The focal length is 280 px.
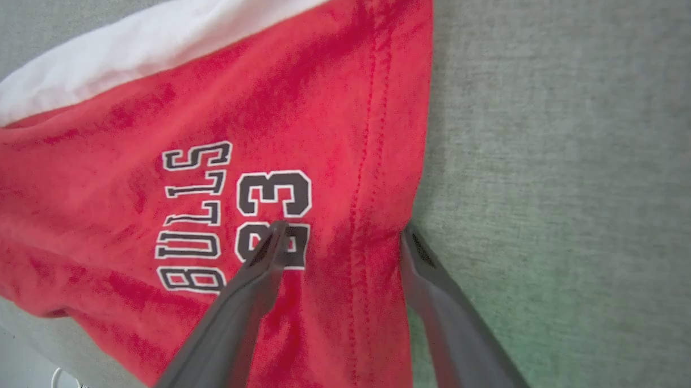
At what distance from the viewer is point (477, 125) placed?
0.090m

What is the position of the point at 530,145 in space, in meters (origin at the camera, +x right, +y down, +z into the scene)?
(0.056, -0.015, 0.084)

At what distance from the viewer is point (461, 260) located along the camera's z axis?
9.4 centimetres

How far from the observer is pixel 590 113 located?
3.11 inches

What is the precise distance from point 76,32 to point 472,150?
0.224m

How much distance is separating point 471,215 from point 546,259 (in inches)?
0.97

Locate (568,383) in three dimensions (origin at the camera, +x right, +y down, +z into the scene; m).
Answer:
(0.069, 0.059, 0.084)

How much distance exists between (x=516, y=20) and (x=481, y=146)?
0.132 ft

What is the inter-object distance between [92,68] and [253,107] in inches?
4.14

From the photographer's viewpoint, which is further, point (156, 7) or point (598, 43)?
point (156, 7)

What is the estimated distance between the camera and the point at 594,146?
0.258 feet

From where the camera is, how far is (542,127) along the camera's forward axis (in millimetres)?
83

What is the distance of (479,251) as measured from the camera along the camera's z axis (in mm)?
92

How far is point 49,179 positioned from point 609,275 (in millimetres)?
272

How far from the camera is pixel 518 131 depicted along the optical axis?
8.5cm

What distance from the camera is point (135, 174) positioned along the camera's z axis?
13.6 centimetres

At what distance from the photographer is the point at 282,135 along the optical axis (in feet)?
0.354

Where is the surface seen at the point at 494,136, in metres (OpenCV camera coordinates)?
(0.047, -0.018, 0.088)

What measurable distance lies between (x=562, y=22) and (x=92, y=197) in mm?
221

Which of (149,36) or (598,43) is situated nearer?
(598,43)
